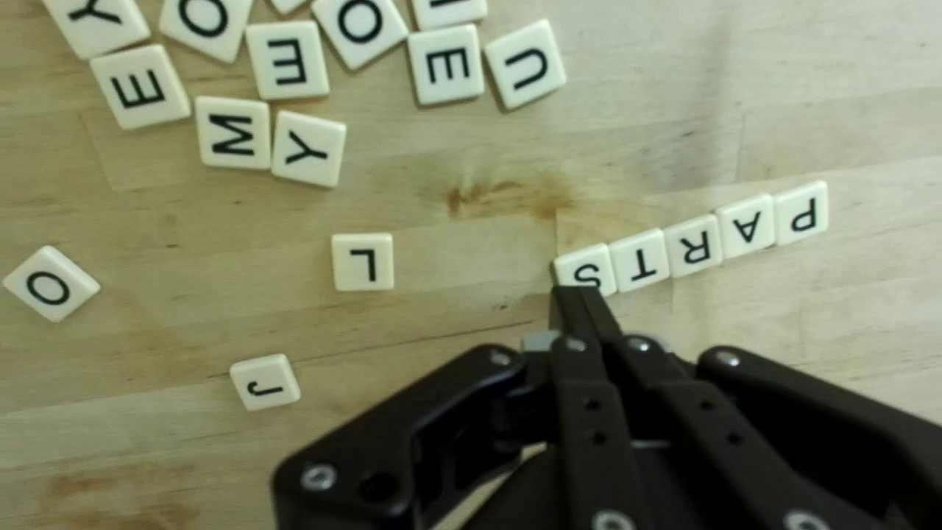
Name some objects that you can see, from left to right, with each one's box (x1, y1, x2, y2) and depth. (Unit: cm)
white letter tile: [3, 246, 100, 322], 16.1 cm
white letter tile: [90, 45, 191, 130], 14.2 cm
white letter tile: [196, 96, 271, 169], 14.9 cm
white letter tile: [230, 354, 300, 411], 18.5 cm
white letter tile: [246, 21, 330, 100], 14.3 cm
white letter tile: [272, 111, 347, 188], 15.3 cm
white letter tile: [313, 0, 408, 70], 14.2 cm
white letter tile: [332, 233, 394, 292], 17.0 cm
white letter tile: [408, 24, 484, 105], 14.8 cm
white letter tile: [485, 20, 567, 110], 15.0 cm
white letter tile: [609, 229, 670, 292], 18.2 cm
white letter tile: [663, 214, 723, 278], 18.2 cm
white letter tile: [715, 194, 775, 261], 18.2 cm
white letter tile: [774, 181, 829, 246], 18.2 cm

